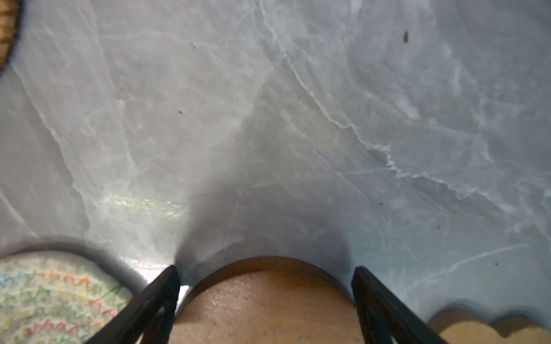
quick q: the spot at pixel (320,301) under 15 cm from the cam?
Answer:
Yes.
What's the camera depth reading for the spot at pixel (228,12) in cm?
Answer:
8.3
How far back from the lens is the spot at pixel (442,161) in cm?
Answer:
9.6
From the camera's point of view, which is nearer: the spot at pixel (407,319) or the spot at pixel (43,281)?
Answer:
spot at pixel (407,319)
Check whether the distance from the camera to the spot at pixel (112,251) is below 20 cm.
Answer:
Yes.
camera to the spot at pixel (337,319) distance pls
Report lengths in cm.
Answer:
9.3
